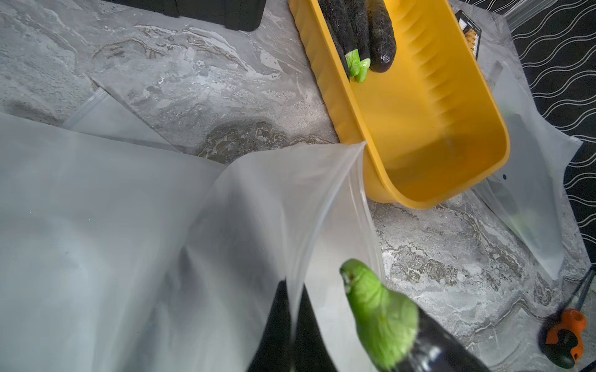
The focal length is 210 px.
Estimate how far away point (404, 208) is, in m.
0.301
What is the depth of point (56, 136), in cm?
18.9
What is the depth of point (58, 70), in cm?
20.0
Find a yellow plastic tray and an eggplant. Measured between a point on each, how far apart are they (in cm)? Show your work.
Yellow plastic tray: at (423, 111), depth ~ 35.4 cm
Eggplant: at (383, 48), depth ~ 29.8 cm
Offset in the image plane ~ 11.4 cm
Depth offset = 35.4 - 29.8 = 5.6 cm
Distance = sqrt(offset in the image plane**2 + depth offset**2) = sqrt(11.4**2 + 5.6**2) = 12.7 cm
